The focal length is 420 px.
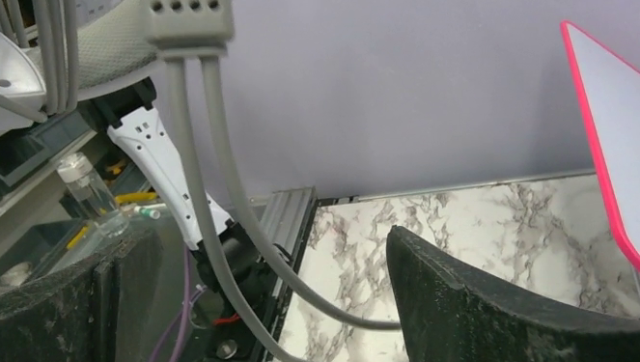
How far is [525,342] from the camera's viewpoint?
0.06m

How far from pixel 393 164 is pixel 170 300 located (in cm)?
46.5

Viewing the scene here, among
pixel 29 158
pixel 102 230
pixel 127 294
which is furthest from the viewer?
pixel 29 158

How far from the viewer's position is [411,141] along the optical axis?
75.7 centimetres

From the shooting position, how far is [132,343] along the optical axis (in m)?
0.12

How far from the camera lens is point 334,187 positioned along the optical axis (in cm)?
84.7

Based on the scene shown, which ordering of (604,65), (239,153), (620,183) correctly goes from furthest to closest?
(239,153) > (604,65) > (620,183)

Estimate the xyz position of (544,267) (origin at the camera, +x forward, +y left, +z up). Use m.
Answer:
(0.555, -0.286, -0.111)

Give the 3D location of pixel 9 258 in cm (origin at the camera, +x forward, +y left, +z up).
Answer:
(215.0, 170.4, -42.4)

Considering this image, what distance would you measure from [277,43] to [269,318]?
1.436 feet

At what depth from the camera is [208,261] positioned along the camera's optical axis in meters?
0.56

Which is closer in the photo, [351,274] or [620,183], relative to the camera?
[620,183]

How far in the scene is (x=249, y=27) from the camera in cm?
68.7

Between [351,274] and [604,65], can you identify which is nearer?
[604,65]

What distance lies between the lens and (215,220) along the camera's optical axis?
559 mm

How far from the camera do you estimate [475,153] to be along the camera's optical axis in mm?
749

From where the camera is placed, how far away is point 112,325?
0.331ft

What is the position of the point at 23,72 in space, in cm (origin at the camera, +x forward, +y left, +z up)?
(16.3, 12.3, 4.5)

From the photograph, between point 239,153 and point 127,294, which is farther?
point 239,153

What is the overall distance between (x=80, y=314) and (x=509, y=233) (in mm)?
624

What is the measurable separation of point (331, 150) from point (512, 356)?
2.416ft

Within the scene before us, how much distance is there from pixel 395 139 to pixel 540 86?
235mm

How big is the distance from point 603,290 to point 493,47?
35.9cm
